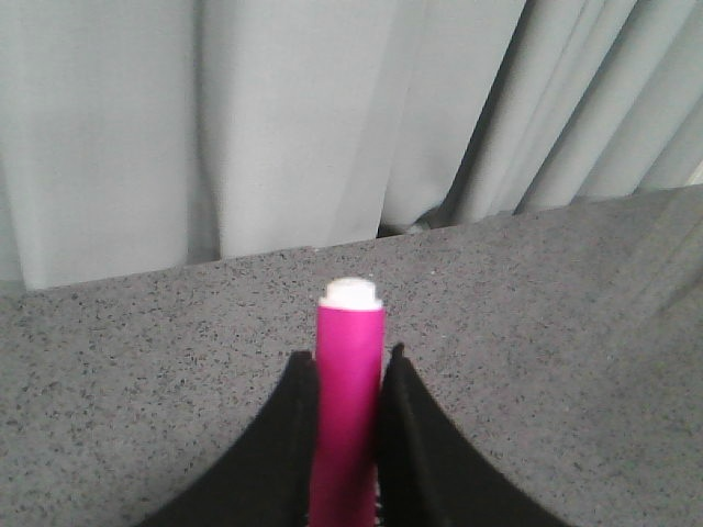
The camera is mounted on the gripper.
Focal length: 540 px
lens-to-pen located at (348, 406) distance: 4.0 inches
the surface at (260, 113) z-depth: 12.4 inches
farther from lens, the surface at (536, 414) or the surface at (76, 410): the surface at (536, 414)
